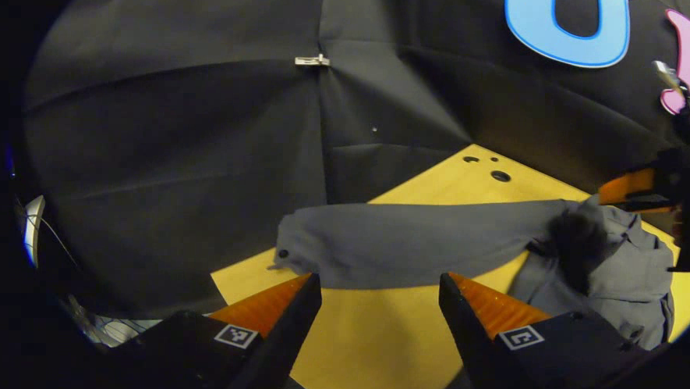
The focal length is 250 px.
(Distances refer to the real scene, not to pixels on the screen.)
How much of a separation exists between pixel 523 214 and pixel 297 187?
60.3 centimetres

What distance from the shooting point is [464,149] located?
2.091 feet

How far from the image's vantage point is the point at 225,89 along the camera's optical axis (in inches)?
20.66

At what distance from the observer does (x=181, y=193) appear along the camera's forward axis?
0.57m

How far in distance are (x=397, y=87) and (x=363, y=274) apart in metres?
0.59

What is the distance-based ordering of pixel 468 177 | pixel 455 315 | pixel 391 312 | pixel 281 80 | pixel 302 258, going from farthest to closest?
pixel 281 80, pixel 468 177, pixel 302 258, pixel 391 312, pixel 455 315

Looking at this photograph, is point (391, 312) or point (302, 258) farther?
point (302, 258)

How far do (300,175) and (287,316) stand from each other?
0.65m

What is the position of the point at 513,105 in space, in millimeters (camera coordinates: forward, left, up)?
(471, -407, 241)

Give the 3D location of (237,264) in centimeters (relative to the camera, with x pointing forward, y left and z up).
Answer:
(30.4, 14.6, -10.8)

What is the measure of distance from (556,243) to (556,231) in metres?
0.04

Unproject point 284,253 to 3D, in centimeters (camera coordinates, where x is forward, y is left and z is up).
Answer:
(31.5, 8.0, -8.8)

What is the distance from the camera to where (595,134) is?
1.076 ft

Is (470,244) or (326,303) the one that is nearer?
(326,303)

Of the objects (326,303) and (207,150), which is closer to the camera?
(326,303)

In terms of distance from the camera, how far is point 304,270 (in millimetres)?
300

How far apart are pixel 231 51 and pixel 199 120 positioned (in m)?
0.21

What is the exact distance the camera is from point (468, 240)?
34.2cm

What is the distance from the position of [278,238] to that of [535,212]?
1.494 feet

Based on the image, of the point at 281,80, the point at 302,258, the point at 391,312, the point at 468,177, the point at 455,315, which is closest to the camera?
the point at 455,315

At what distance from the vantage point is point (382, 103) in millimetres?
679

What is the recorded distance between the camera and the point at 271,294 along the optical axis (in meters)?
0.13

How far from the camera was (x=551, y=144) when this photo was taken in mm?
449
